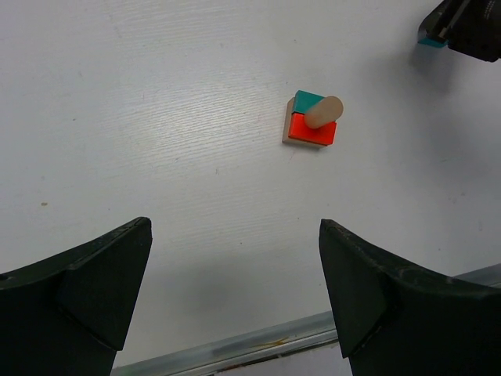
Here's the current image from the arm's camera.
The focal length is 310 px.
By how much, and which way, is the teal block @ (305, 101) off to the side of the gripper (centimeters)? right 7.2
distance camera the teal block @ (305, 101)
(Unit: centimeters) 34.2
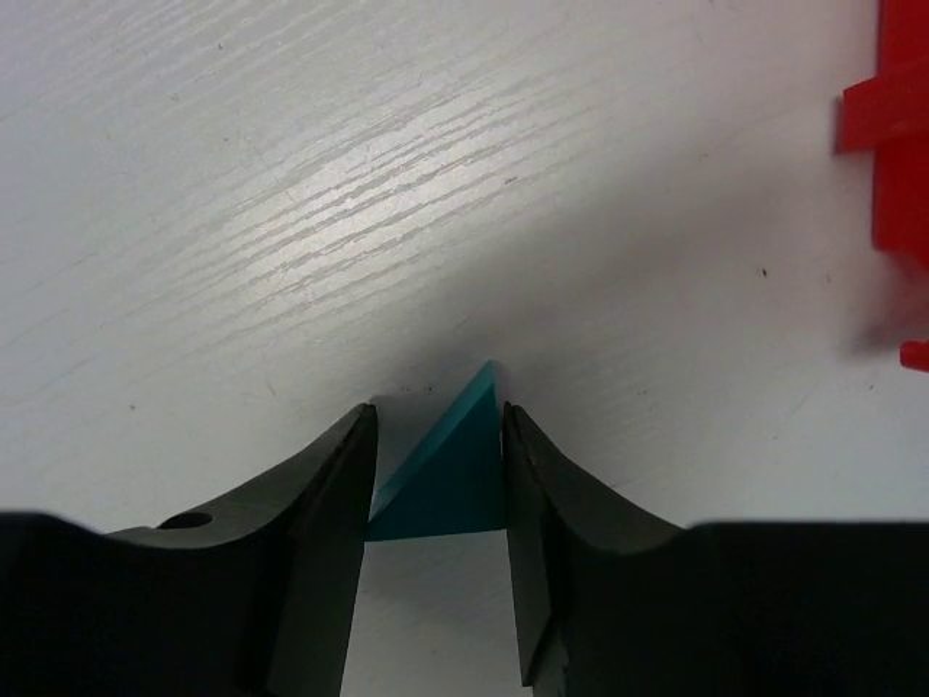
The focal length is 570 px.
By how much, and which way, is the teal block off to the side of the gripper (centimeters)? right 0.2
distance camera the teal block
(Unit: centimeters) 13.5
